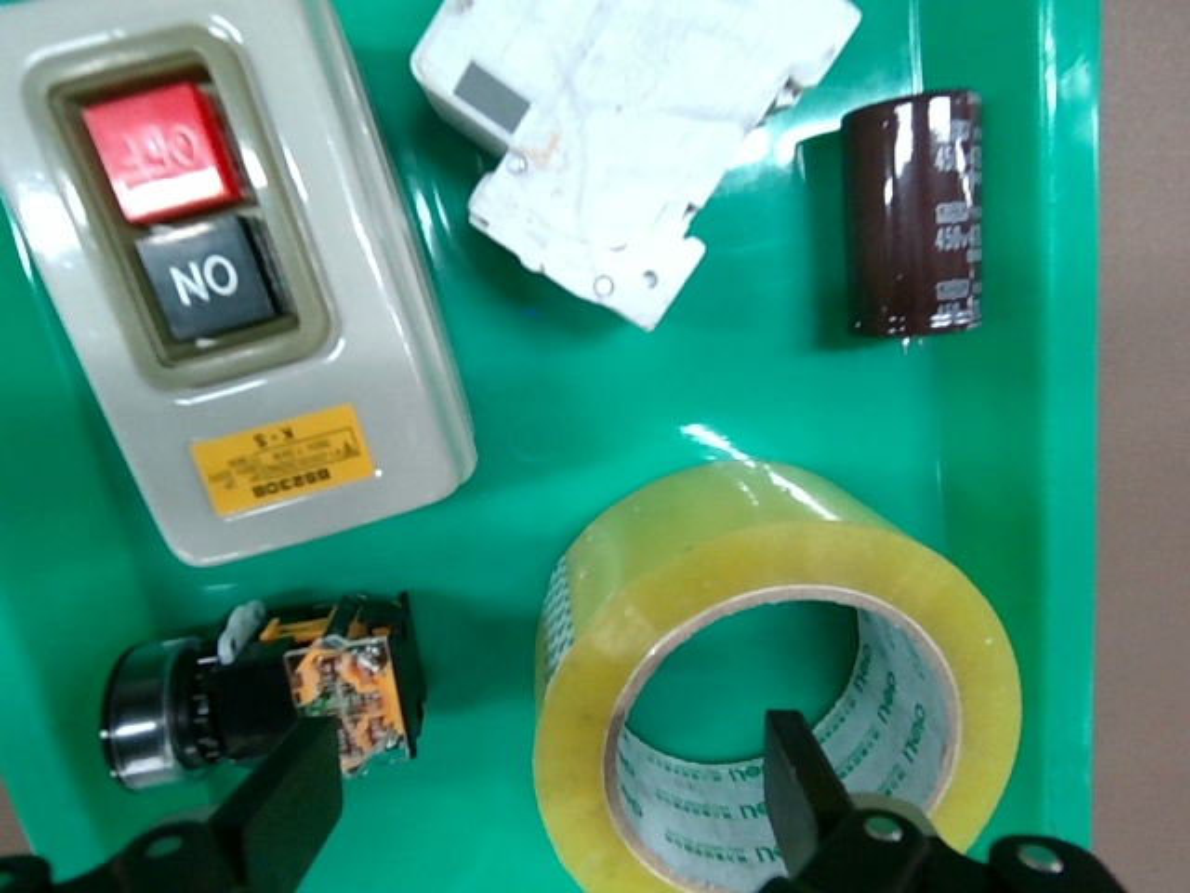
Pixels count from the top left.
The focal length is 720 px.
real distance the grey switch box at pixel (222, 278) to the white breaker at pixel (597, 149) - 71 mm.
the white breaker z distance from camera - 138 mm.
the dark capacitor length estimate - 50 mm.
